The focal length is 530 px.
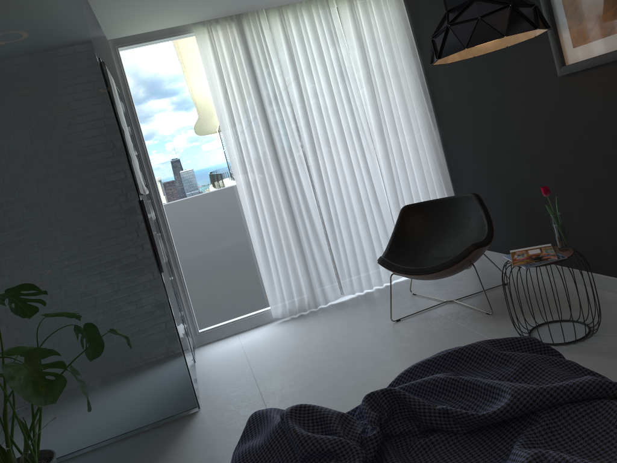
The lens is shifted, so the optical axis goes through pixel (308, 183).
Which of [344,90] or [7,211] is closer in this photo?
[7,211]

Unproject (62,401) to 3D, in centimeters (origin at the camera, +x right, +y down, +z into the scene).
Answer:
(-135, 120, 293)

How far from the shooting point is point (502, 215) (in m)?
4.12

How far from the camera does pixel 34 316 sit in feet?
9.51

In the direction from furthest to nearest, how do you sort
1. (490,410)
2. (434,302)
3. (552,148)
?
1. (434,302)
2. (552,148)
3. (490,410)

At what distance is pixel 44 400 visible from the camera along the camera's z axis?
6.44 feet

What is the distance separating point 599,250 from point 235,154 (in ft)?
8.78

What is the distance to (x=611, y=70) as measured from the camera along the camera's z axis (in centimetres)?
279

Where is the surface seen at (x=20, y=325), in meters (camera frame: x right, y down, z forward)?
(-1.56, 0.76, 2.88)

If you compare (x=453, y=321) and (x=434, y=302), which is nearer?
(x=453, y=321)

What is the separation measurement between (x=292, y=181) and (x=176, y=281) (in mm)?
1219

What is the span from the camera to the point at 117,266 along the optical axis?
3001 millimetres

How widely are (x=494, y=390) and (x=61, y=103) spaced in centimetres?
262

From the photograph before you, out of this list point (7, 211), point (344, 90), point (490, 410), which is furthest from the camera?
point (344, 90)

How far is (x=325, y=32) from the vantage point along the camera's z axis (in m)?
4.48

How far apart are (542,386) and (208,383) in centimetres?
269

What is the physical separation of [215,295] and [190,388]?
1.30 metres

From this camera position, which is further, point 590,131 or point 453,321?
point 453,321

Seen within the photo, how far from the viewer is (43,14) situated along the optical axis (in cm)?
291

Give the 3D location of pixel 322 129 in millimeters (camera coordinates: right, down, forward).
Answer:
(118, -456, 4444)

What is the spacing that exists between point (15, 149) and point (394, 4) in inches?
125

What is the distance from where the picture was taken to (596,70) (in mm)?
2880

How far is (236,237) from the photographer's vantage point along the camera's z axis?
174 inches
